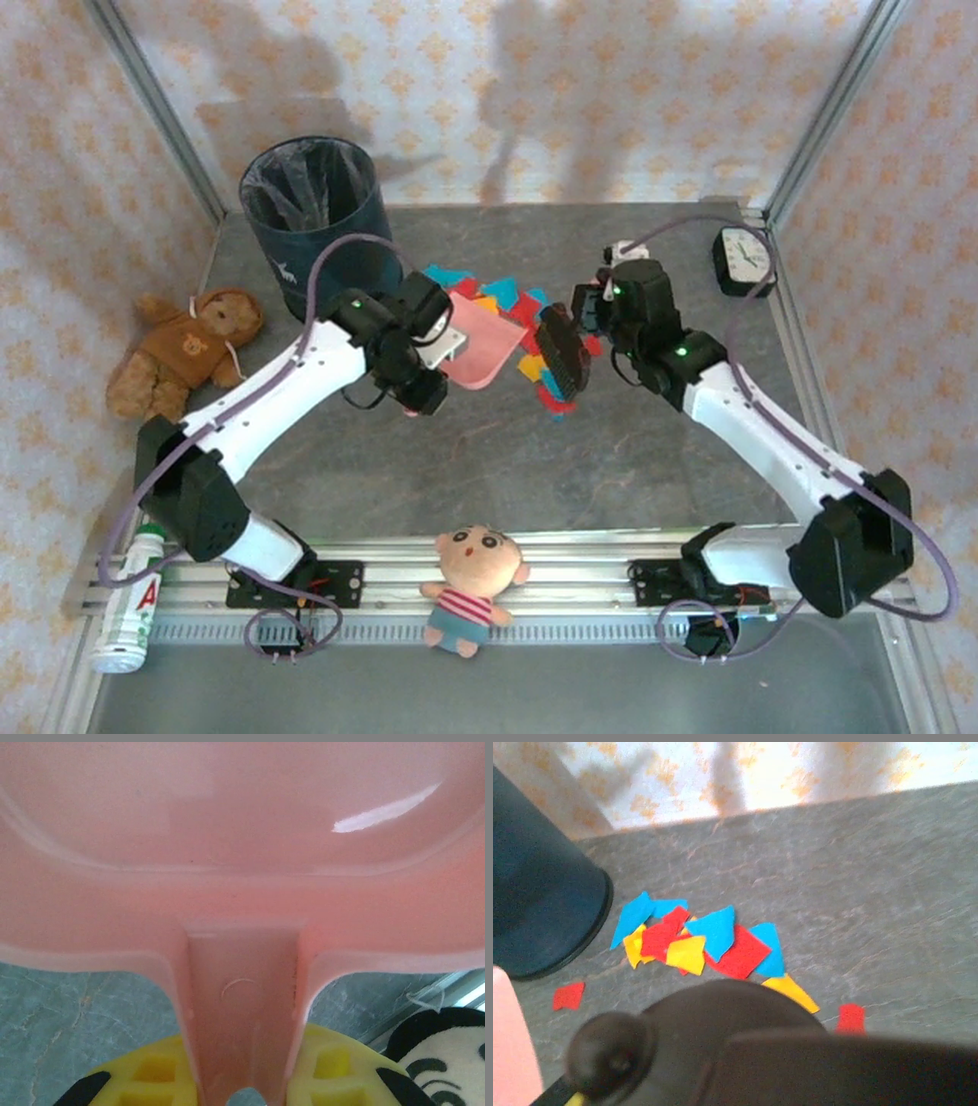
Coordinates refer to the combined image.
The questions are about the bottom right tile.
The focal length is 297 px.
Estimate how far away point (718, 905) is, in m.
0.42
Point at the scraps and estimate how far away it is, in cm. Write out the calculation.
Pixel: (698, 943)
Edges: (685, 971), (686, 938)
Apparent size = sqrt((686 - 685)^2 + (971 - 938)^2) = 33 px
Real size ≈ 4.4 cm
Distance = focal length * real size / apparent size = 297 * 4.4 / 33 = 39.6 cm
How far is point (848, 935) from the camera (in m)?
0.34
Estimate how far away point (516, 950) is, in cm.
39.1
